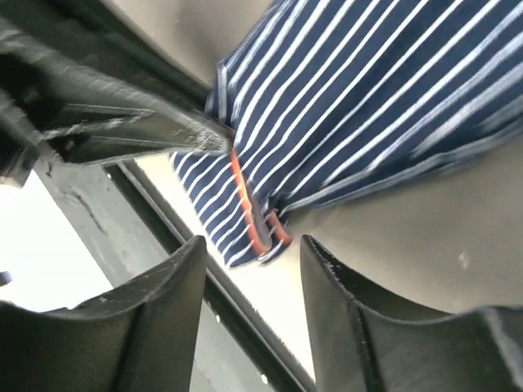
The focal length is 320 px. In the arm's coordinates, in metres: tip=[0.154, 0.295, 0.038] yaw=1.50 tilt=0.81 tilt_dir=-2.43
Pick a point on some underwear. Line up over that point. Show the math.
Underwear: pixel (368, 98)
Going straight down, the gripper lands at: (254, 241)
Error right in the image ≈ 0.041 m
Error up in the image ≈ 0.065 m
Image right, in the arm's axes = (cos(yaw), sin(yaw)) = (cos(1.50), sin(1.50)) = (0.071, 0.997)
Image up, in the arm's axes = (-sin(yaw), cos(yaw)) = (-0.997, 0.071)
Move = error right × image right + error up × image up = 0.041 × (0.071, 0.997) + 0.065 × (-0.997, 0.071) = (-0.062, 0.045) m
Goal = tip + move = (0.154, 0.295) + (-0.062, 0.045) = (0.092, 0.340) m
Distance to move = √((-0.062)² + 0.045²) = 0.077 m
Already lined up (within 0.02 m)? 0.077 ≥ 0.02, so no
